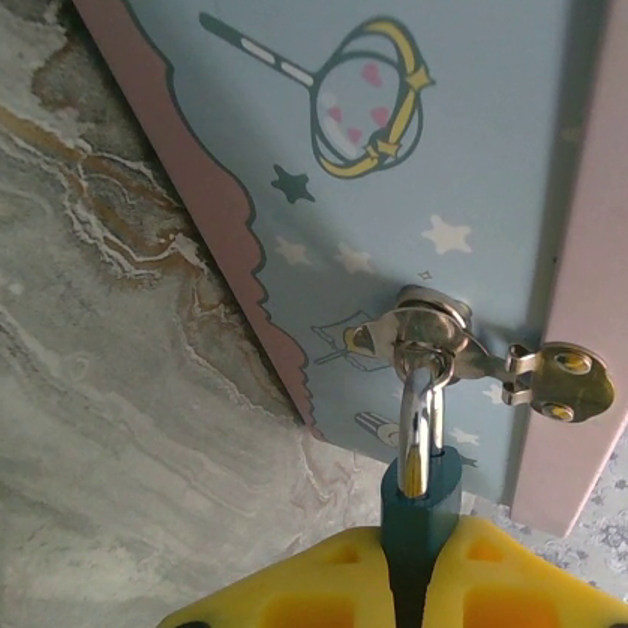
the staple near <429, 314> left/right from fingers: 3 millimetres right.
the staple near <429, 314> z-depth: 77 millimetres.
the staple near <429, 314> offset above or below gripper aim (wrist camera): 42 millimetres up.
